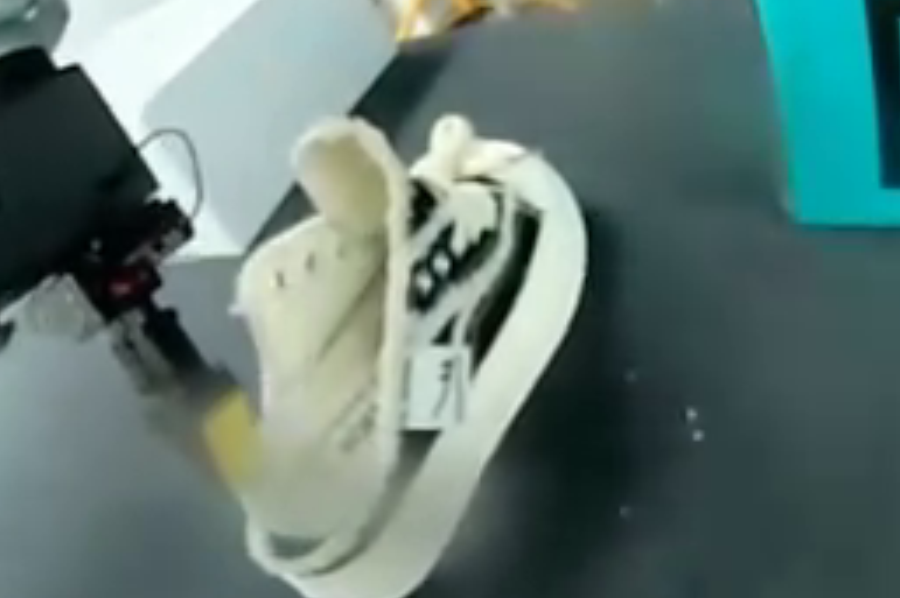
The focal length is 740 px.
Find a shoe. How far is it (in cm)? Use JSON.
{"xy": [411, 312], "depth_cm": 29.3}
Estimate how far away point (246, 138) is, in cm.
54.4
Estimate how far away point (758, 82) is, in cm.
41.7
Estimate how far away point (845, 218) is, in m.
0.317
